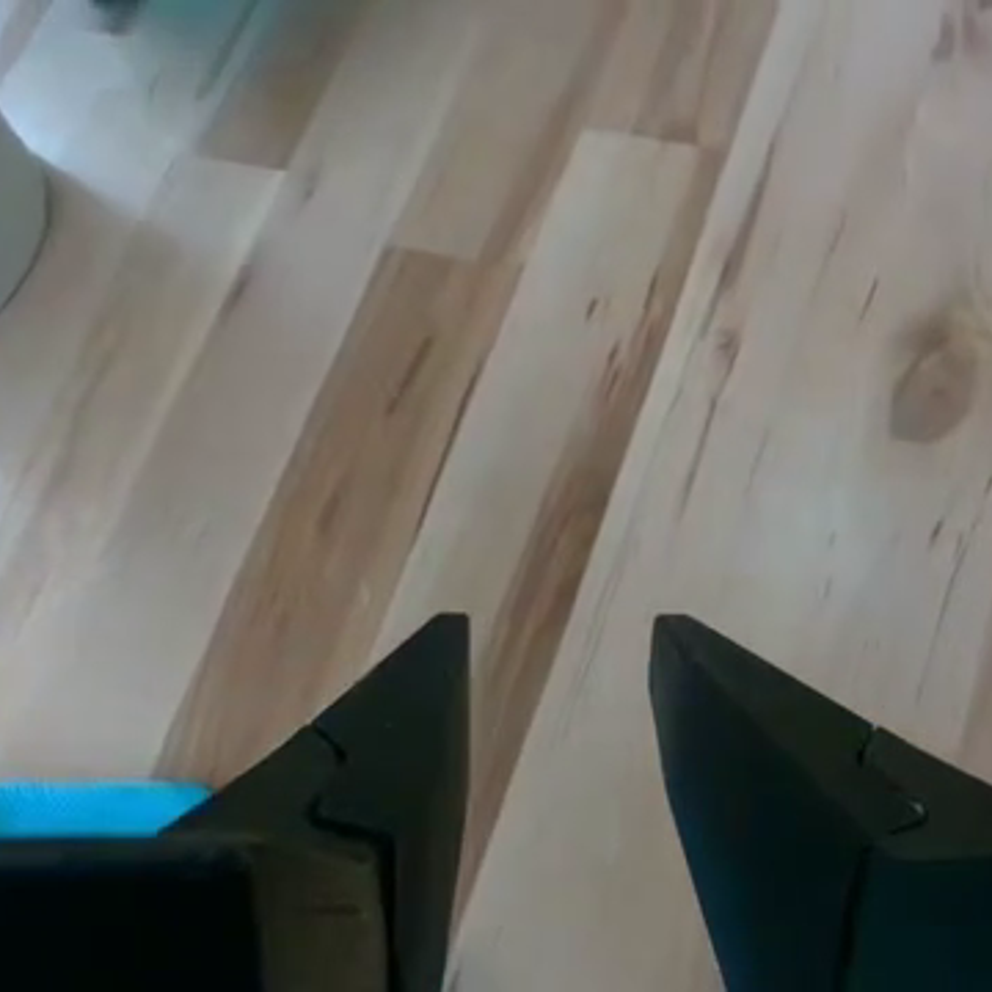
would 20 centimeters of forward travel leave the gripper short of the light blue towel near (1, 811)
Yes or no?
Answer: No
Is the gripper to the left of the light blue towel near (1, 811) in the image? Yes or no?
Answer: No
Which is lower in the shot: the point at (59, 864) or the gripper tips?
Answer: The point at (59, 864) is lower in the shot.
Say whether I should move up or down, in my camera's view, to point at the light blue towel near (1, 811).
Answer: Down, as the camera sees it.
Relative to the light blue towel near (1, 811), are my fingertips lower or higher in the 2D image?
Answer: The fingertips are higher in the 2D image.
